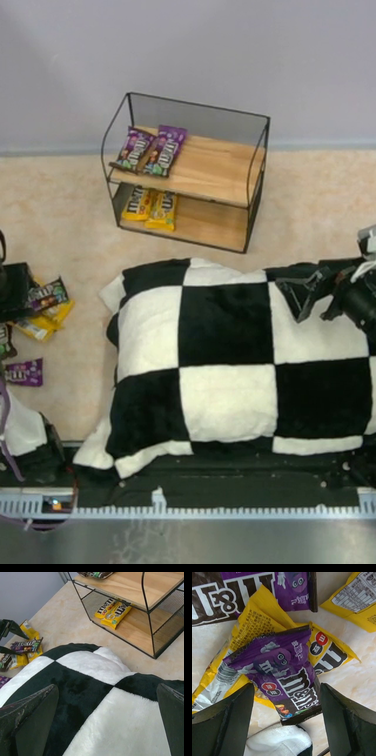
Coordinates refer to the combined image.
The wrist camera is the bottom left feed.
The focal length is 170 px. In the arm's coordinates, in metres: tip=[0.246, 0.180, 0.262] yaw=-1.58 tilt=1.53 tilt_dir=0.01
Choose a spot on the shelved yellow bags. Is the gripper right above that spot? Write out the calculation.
Shelved yellow bags: pixel (114, 610)
Where the gripper would land: (124, 715)
Gap right in the picture ≈ -0.042 m
Gap up in the picture ≈ 0.403 m
Picture right, in the arm's axes = (cos(yaw), sin(yaw)) = (cos(-1.58), sin(-1.58)) = (-0.009, -1.000)
Picture up, in the arm's axes = (-sin(yaw), cos(yaw)) = (1.000, -0.009)
Move = gap right × picture right + gap up × picture up = -0.042 × (-0.009, -1.000) + 0.403 × (1.000, -0.009) = (0.403, 0.038) m
New position = tip + move = (0.246, 0.180) + (0.403, 0.038) = (0.649, 0.218) m
Length of the move = √(0.403² + 0.038²) = 0.405 m
Lined up (within 0.02 m)? 0.405 ≥ 0.02, so no
